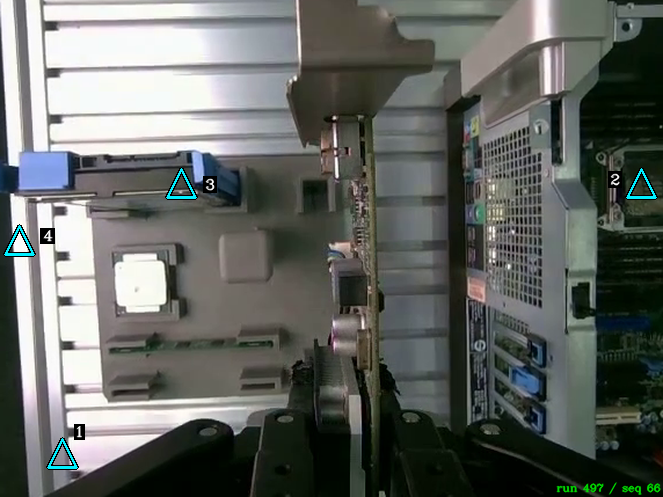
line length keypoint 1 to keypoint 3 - 32 cm
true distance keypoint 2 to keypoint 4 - 54 cm
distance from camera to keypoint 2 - 40 cm
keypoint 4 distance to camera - 39 cm
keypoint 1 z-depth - 41 cm
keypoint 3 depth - 24 cm
